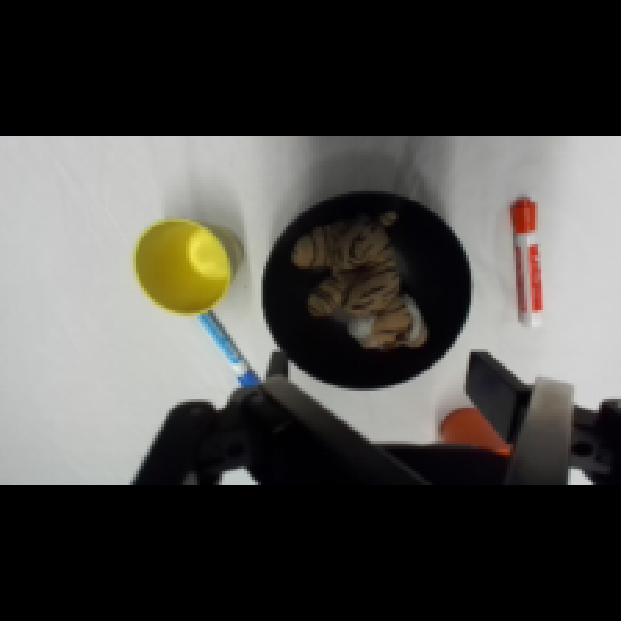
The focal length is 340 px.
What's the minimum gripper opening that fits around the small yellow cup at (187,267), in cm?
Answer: 9.4 centimeters
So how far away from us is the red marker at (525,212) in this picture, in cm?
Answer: 30.1 centimeters
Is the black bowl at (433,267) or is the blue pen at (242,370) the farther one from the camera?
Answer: the blue pen
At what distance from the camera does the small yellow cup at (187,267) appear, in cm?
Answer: 33.5 centimeters
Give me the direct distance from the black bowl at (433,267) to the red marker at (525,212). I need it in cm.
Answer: 9.4 centimeters
